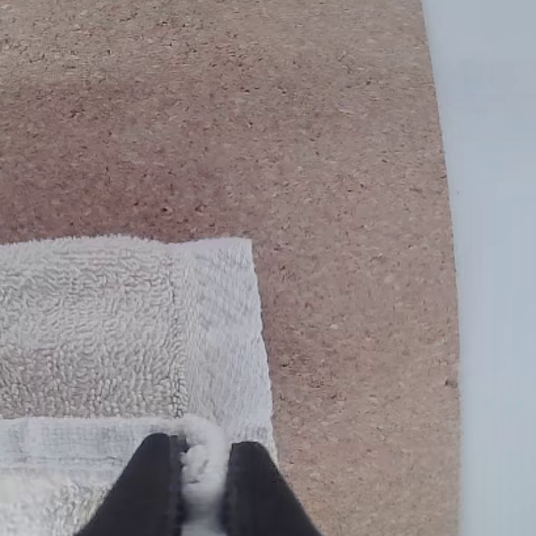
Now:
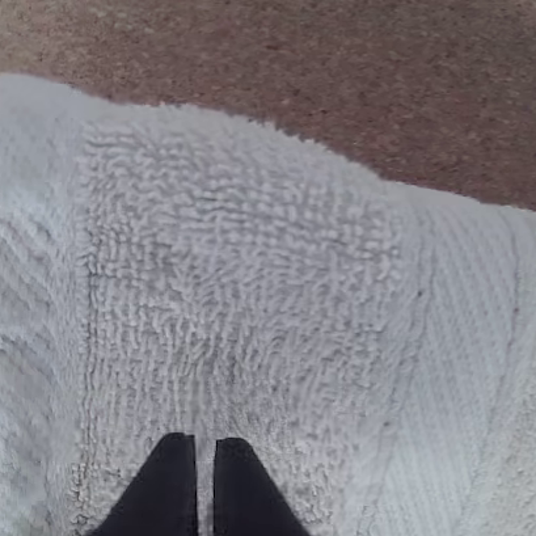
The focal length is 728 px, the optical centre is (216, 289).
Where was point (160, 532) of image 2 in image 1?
on the gripper
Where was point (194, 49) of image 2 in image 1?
out of view
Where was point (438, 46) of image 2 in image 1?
out of view
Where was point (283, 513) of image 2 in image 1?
on the gripper
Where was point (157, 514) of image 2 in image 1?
on the gripper
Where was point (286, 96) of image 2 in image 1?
out of view
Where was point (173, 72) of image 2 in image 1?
out of view
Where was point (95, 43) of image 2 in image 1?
out of view
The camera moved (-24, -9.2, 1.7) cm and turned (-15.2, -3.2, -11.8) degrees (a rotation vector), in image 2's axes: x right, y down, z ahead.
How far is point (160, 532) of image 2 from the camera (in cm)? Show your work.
Match in image 1: it moves with the camera, so can't triangulate
Depth ≈ 6.3 cm
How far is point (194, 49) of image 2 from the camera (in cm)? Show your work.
Match in image 1: out of view, so can't triangulate
Depth ≈ 14.6 cm
